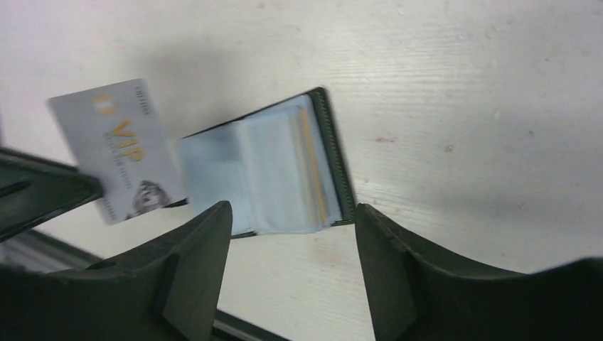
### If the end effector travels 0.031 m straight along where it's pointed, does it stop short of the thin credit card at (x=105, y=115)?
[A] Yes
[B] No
[A] Yes

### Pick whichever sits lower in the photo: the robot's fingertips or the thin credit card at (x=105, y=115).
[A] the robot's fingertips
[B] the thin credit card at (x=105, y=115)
[A] the robot's fingertips

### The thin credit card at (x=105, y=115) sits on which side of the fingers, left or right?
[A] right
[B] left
[B] left

